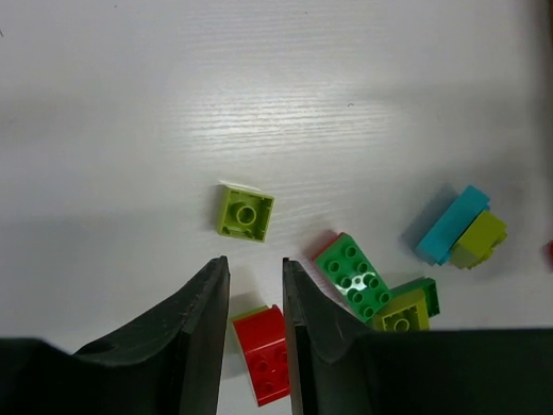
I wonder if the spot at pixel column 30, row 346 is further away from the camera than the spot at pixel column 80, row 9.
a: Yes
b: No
b
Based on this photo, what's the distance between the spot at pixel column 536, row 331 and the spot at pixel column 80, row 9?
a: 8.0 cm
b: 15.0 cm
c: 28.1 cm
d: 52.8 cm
c
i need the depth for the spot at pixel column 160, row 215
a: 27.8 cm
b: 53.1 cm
a
